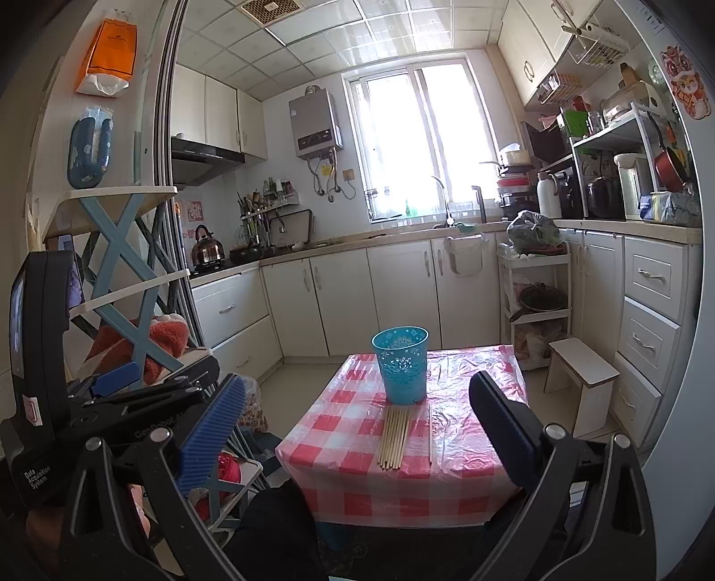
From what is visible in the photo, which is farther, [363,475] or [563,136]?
[563,136]

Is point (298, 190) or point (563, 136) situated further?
point (298, 190)

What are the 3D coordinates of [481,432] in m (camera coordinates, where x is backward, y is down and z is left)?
(-0.454, 0.261, -0.244)

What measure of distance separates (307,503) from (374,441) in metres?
0.20

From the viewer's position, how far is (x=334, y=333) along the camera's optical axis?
5.876ft

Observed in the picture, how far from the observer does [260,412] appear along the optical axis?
1192 mm

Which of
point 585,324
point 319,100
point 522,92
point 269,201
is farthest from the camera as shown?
point 269,201

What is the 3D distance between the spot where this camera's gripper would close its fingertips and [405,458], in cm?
41.1

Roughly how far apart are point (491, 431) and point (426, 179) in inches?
84.18

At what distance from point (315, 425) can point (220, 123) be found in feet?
6.77

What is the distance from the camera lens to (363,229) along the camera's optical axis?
211.3cm

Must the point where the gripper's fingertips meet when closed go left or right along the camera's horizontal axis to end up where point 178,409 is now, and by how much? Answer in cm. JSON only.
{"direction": "left", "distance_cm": 9.2}

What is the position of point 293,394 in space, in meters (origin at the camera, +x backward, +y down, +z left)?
(-1.550, 0.572, 0.382)

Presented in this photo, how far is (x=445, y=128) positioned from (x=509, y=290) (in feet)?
4.59

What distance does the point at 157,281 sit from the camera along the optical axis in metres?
0.37

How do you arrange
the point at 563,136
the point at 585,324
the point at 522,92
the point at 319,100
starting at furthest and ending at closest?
the point at 319,100
the point at 522,92
the point at 563,136
the point at 585,324

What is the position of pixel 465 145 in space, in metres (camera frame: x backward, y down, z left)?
(-1.777, -1.196, -0.839)

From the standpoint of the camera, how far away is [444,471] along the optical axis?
1.256 ft

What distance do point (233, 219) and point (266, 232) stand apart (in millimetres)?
378

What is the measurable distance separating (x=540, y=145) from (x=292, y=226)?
1978 millimetres

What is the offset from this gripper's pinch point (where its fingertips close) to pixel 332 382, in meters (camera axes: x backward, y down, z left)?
(-0.639, 0.205, 0.073)

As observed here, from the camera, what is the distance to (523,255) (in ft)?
3.68

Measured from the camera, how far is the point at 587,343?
948mm

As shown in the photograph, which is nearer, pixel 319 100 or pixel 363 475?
pixel 363 475

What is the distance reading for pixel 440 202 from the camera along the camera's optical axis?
193.6cm

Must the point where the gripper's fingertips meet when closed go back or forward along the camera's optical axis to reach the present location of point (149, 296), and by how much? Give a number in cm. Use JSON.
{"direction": "forward", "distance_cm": 22.7}

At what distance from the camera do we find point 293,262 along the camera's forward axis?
1728 mm
